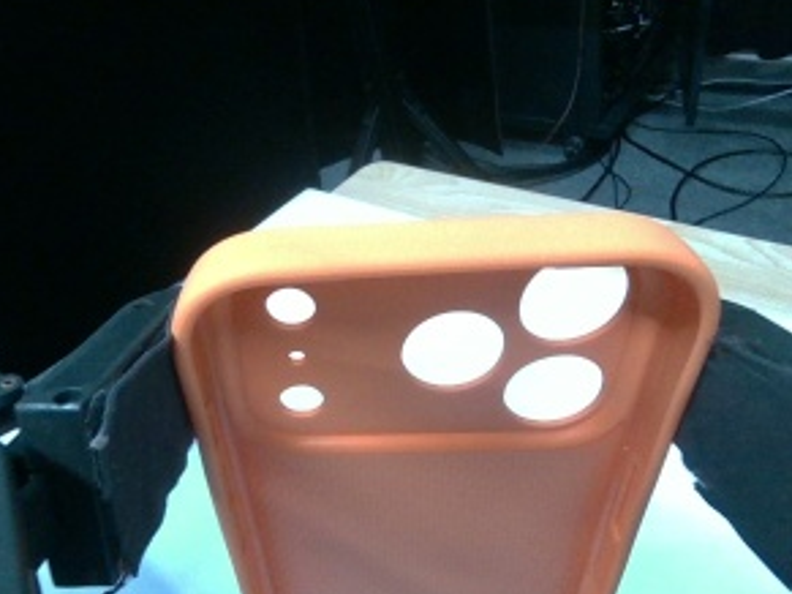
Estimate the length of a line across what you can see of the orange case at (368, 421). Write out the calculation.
True size ~ 6.9 cm
Edge pixels: (198, 428), (682, 411)
Size in the image = sqrt((682 - 198)**2 + (428 - 411)**2) = 484 px
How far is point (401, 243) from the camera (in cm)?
7.5
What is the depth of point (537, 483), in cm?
9.7
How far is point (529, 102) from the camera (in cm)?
158.0
